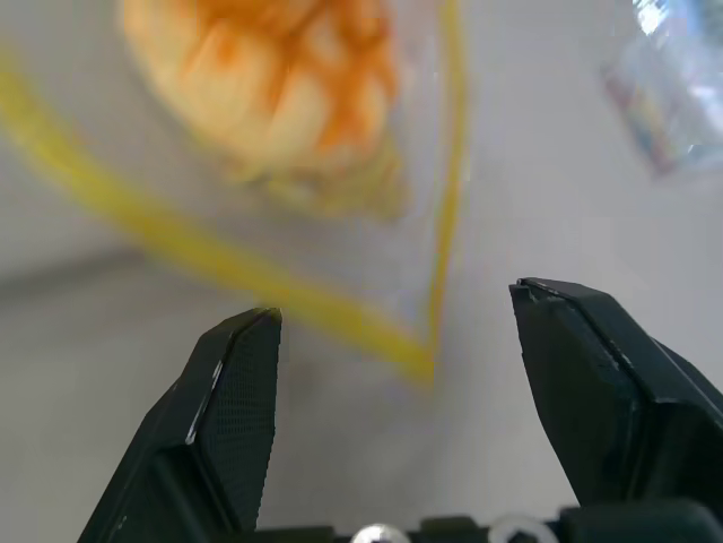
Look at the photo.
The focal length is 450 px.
measured depth of pixel x=205, y=416 - 6 centimetres
pixel x=563, y=296 ↔ pixel x=678, y=165 distance - 27 centimetres
pixel x=634, y=328 depth (from camera) - 7 centimetres
lens-to-pixel x=233, y=510 distance - 7 centimetres
pixel x=205, y=416 → pixel x=591, y=332 length - 6 centimetres
pixel x=233, y=510–pixel x=635, y=397 distance - 6 centimetres
closer one (pixel x=563, y=296, pixel x=678, y=165) - pixel x=563, y=296
camera range to pixel x=635, y=397 - 6 centimetres
